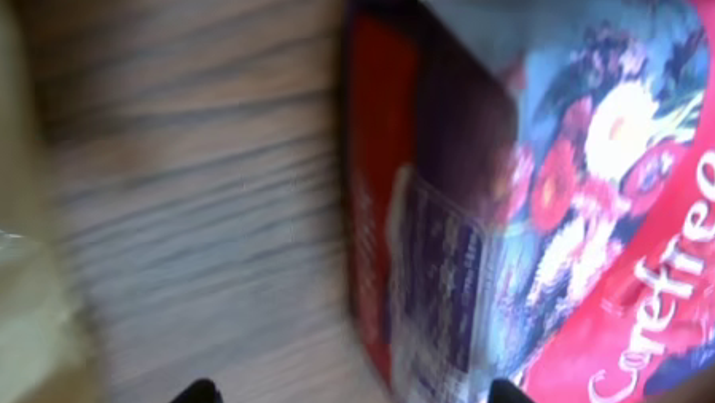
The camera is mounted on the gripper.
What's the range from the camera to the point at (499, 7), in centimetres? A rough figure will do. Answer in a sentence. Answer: The range from the camera to the point at (499, 7) is 7 cm.
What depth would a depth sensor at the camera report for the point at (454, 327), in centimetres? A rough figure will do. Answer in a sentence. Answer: In camera coordinates, the point at (454, 327) has a depth of 9 cm.
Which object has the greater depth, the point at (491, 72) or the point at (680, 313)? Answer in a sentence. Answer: Out of the point at (491, 72) and the point at (680, 313), the one further from the camera is the point at (680, 313).
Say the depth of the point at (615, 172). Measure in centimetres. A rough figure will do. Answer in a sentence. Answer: Relative to the camera, the point at (615, 172) sits at a depth of 8 cm.
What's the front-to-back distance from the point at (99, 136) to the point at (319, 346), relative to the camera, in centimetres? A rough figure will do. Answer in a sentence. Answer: The point at (319, 346) sits deeper in the scene than the point at (99, 136), by 6 cm.
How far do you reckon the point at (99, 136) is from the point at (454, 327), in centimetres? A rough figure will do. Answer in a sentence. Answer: The vector from the point at (99, 136) to the point at (454, 327) has a length of 8 cm.
